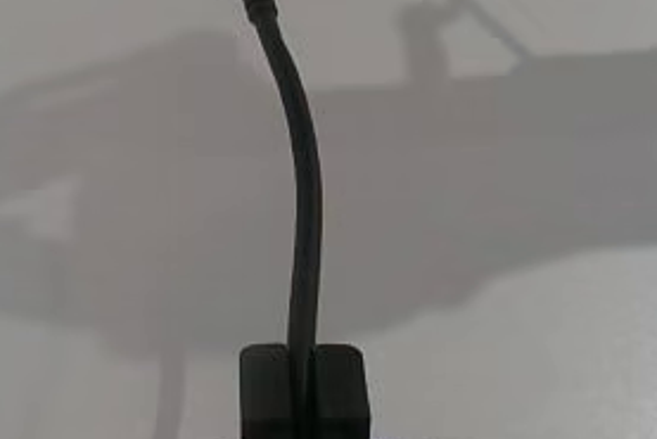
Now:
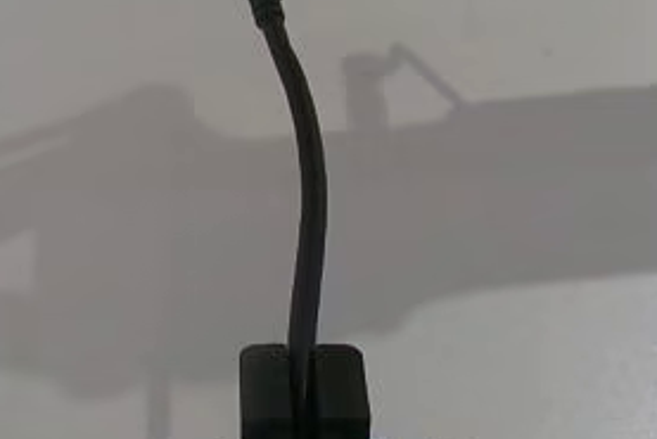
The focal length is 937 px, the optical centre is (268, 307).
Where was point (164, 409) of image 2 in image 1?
[190, 372]
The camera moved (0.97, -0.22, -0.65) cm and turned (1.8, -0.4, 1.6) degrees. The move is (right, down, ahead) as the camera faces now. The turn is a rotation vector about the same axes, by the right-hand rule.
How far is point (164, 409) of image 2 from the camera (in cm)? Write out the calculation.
Match in image 1: (190, 372)
Lens distortion: small
Corrected for the turn = (190, 372) rotated by (-1.8, 0.4, -1.6) degrees = (199, 404)
Shift in x = 199 - 164 = 35 px
Pixels from centre = 199 - 268 = -69 px
Depth = (focal length × move right - pixels from centre × move ahead) / shift = (937 × 0.97 - (-69) × (-0.65)) / 35 = (908.89 - 44.85) / 35 = 864.04 / 35 = 24.7 cm
